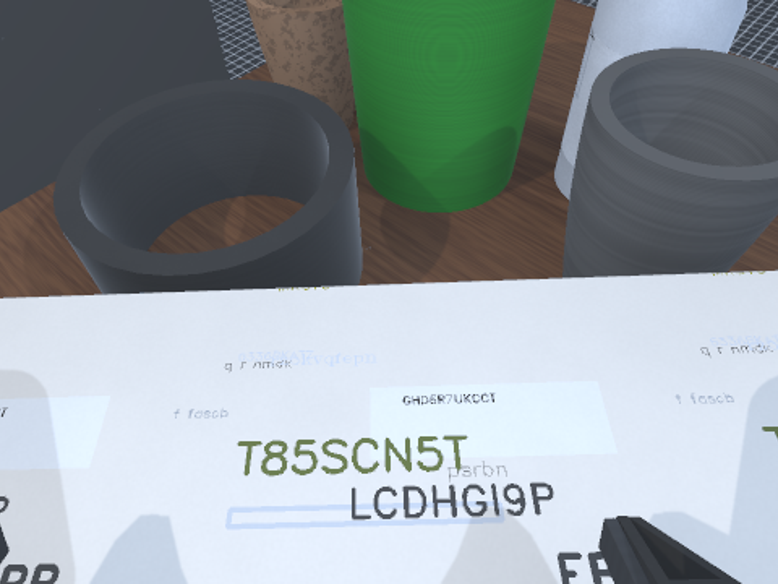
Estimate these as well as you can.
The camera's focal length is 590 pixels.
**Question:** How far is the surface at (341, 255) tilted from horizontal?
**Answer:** ~90°

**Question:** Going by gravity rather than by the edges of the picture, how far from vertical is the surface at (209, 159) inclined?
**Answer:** ~0°

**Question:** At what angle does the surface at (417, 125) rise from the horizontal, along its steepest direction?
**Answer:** ~87°

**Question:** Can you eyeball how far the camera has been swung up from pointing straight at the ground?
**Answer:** ~39°

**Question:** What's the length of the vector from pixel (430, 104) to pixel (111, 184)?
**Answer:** ~11 centimetres

